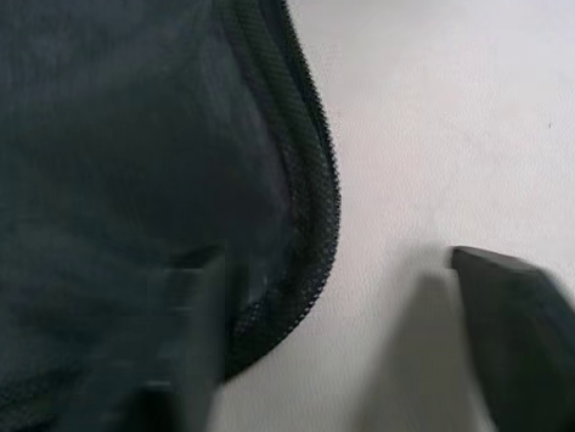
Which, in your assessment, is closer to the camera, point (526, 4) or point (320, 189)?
point (320, 189)

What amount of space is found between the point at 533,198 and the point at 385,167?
1.44 inches

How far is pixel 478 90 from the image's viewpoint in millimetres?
134

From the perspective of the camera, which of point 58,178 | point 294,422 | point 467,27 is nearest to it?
point 294,422

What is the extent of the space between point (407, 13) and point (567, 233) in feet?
0.27

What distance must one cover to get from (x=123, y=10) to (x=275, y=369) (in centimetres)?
11.4

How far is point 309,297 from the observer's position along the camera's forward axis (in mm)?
102

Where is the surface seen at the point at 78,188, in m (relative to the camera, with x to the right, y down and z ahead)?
(-0.049, -0.007, 0.115)

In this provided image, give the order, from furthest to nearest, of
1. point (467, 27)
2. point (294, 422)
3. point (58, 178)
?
point (467, 27), point (58, 178), point (294, 422)

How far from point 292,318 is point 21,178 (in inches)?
2.91

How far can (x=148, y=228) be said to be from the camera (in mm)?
111

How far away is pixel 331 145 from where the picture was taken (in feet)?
0.39

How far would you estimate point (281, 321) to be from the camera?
10.0 cm

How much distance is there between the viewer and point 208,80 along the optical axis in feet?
0.42

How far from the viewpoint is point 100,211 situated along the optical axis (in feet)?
0.36

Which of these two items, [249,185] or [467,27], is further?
[467,27]

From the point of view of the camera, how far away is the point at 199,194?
115mm

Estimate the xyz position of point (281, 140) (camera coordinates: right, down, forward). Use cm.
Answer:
(-0.2, -1.8, 11.9)

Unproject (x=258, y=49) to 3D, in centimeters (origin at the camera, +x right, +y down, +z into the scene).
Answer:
(-0.8, -4.5, 13.0)

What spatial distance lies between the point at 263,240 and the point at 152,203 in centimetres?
2.8

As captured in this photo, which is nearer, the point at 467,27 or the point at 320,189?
the point at 320,189

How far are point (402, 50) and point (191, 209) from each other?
0.258 feet

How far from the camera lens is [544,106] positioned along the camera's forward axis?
0.430 feet
